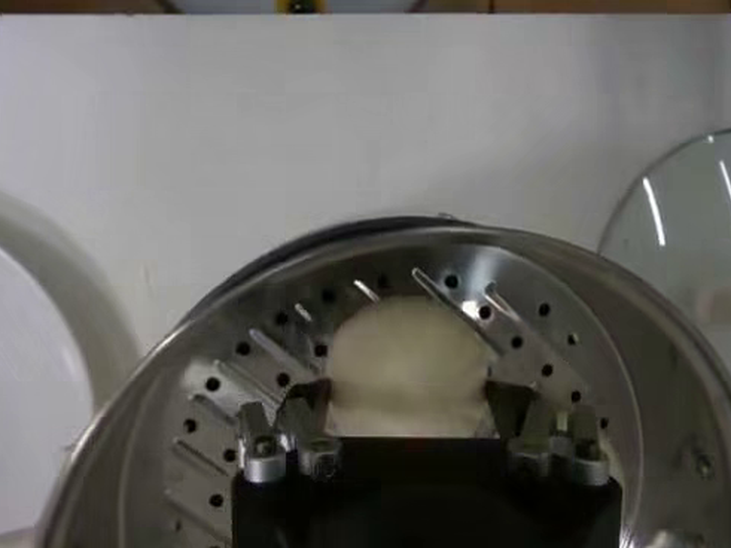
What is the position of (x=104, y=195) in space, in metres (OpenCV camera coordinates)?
(-0.186, -0.056, 0.355)

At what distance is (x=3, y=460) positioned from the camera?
1.183 ft

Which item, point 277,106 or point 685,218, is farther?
point 685,218

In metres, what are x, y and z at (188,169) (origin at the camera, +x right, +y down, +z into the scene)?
(-0.129, -0.076, 0.360)

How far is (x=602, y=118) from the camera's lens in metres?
0.397

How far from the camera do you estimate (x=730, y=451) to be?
0.204 m

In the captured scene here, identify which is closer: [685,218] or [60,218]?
[60,218]

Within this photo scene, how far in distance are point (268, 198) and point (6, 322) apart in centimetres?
19.8

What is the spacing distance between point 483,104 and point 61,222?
32.5 centimetres

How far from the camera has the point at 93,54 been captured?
34.3 cm

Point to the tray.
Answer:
(560, 343)

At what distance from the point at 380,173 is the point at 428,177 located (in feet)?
0.125

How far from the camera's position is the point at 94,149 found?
35.1 centimetres

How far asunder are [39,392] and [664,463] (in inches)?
15.76

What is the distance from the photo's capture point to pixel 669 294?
41.9 cm

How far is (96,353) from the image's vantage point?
1.206 ft

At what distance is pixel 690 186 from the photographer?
411mm
